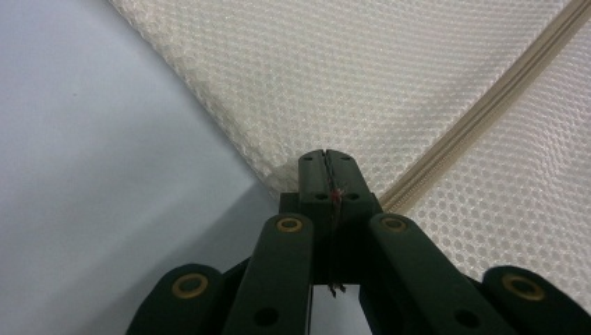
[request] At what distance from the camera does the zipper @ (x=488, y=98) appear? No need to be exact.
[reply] 13 cm.
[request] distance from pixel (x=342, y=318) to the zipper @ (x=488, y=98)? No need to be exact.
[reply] 11 cm.
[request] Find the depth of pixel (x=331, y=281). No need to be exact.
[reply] 8 cm.
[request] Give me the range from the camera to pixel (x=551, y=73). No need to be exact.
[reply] 15 cm.
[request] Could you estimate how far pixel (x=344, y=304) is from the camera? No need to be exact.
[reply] 10 cm.
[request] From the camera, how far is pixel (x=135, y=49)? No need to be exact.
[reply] 11 cm.
